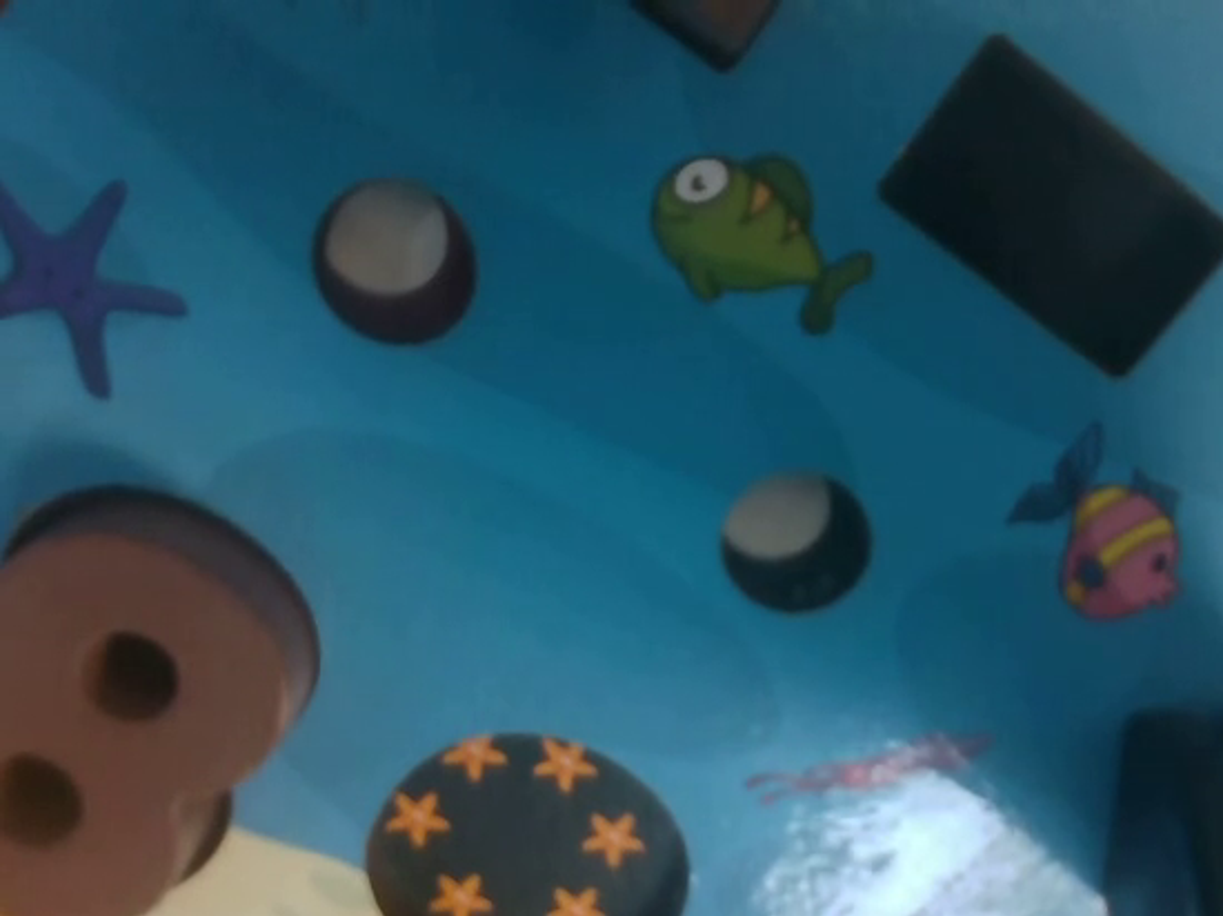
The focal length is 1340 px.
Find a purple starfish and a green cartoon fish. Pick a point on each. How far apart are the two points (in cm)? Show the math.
Purple starfish: pixel (56, 279), depth ≈ 11.4 cm
Green cartoon fish: pixel (728, 223), depth ≈ 11.3 cm
Difference across the image ≈ 5.7 cm
Depth difference = 11.4 − 11.3 = 0.1 cm
Straight-line distance = √(difference across the image² + depth difference²) = √(5.7² + 0.1²) = 5.7 cm
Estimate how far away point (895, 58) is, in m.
0.11
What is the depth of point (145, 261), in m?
0.11
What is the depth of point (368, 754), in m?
0.13
